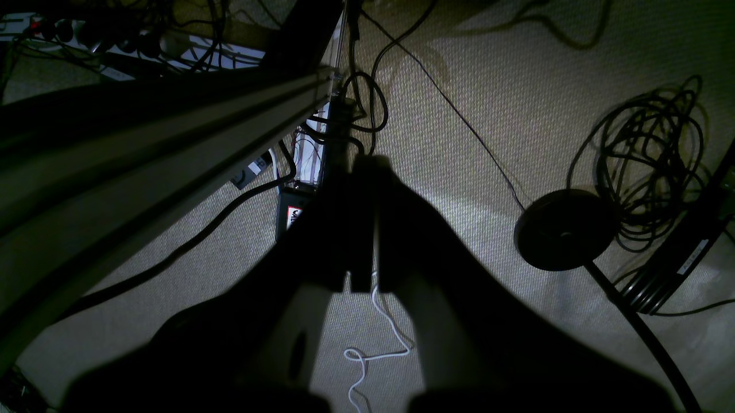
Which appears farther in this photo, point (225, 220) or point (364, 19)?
point (225, 220)

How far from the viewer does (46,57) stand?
1.955ft

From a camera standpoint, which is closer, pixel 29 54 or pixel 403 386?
pixel 29 54

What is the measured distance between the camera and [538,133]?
0.622 m

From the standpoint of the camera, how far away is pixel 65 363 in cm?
107.9

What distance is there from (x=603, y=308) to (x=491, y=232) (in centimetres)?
40.3

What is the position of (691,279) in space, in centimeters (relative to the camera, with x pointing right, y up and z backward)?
(80.0, -17.9, -76.8)

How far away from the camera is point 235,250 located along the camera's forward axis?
81.6 cm

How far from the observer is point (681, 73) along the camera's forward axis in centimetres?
56.0

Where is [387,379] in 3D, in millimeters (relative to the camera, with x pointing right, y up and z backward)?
(62, -549, -999)

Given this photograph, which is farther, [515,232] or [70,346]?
[70,346]

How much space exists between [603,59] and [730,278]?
68.1 cm

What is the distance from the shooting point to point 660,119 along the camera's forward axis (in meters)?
0.597

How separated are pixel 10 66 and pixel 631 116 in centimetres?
121.9

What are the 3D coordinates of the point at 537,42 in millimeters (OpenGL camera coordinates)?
(298, 289, -551)

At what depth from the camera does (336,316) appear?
0.886m

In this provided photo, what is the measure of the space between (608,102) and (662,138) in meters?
0.144

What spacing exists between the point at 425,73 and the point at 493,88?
0.132 m

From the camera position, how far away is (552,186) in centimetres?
67.1

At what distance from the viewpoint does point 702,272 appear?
0.757 meters

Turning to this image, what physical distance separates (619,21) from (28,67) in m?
1.103
